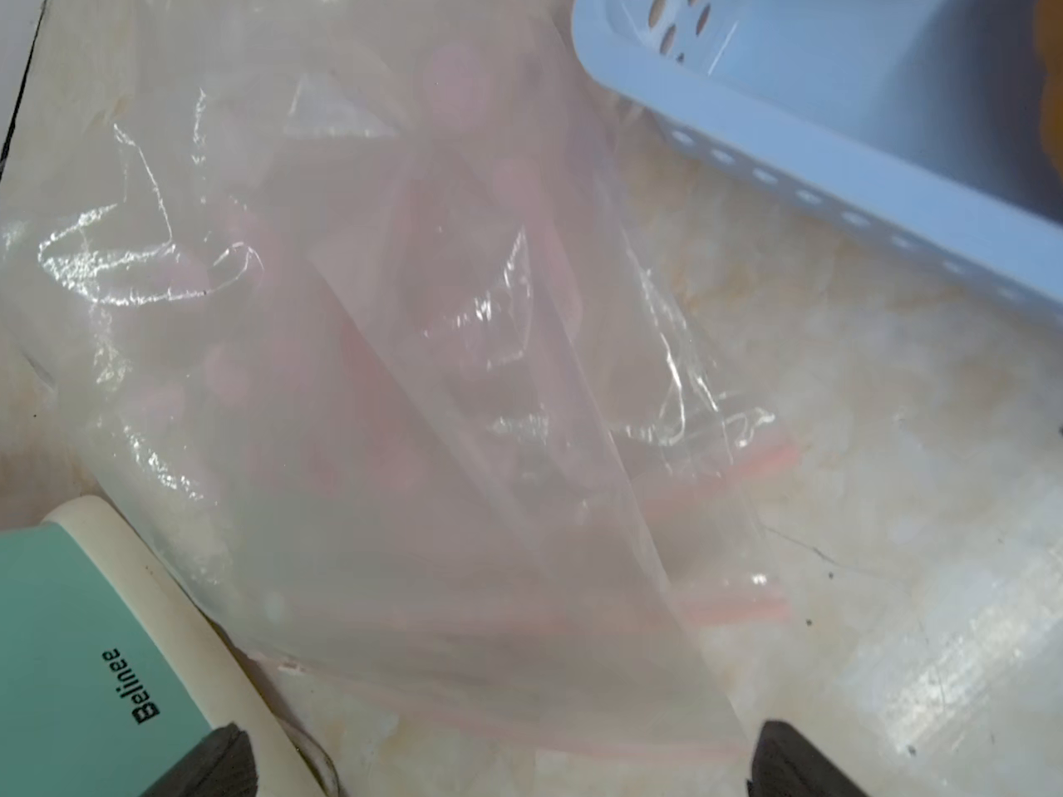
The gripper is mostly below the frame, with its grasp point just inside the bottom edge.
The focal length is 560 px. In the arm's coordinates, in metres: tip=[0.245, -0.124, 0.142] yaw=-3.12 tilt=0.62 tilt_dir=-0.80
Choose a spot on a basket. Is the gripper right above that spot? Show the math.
Basket: at (848, 86)
Where the gripper would land: (648, 571)
Error right in the picture ≈ 0.064 m
Error up in the picture ≈ 0.156 m
Picture right, in the arm's axes = (cos(yaw), sin(yaw)) = (cos(-3.12), sin(-3.12)) = (-1.000, -0.022)
Picture up, in the arm's axes = (-sin(yaw), cos(yaw)) = (0.022, -1.000)
Move = error right × picture right + error up × picture up = 0.064 × (-1.000, -0.022) + 0.156 × (0.022, -1.000) = (-0.061, -0.157) m
Goal = tip + move = (0.245, -0.124) + (-0.061, -0.157) = (0.184, -0.281) m
Length of the move = √((-0.061)² + (-0.157)²) = 0.168 m
Lined up (within 0.02 m)? 0.168 ≥ 0.02, so no
